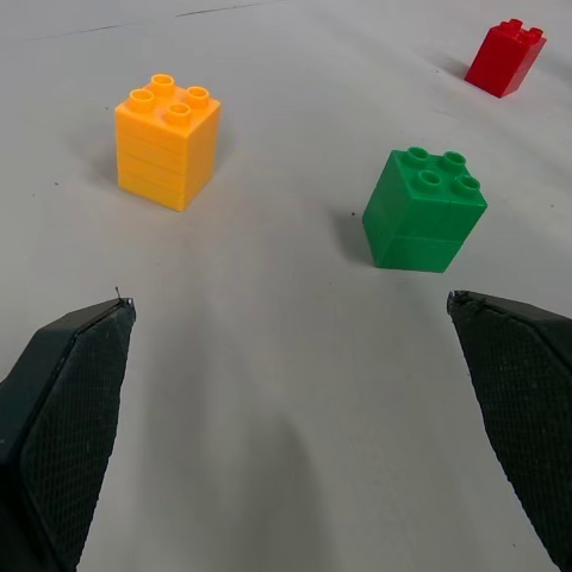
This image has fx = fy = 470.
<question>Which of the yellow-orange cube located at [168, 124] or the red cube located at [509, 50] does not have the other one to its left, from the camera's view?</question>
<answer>the yellow-orange cube</answer>
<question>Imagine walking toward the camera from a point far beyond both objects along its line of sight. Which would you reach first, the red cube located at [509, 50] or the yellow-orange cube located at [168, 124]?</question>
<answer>the red cube</answer>
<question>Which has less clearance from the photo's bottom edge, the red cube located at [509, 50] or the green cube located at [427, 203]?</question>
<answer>the green cube</answer>
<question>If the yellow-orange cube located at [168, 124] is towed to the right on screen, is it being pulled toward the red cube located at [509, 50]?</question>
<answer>yes</answer>
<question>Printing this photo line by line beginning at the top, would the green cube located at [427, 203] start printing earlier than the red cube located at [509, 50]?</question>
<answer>no</answer>
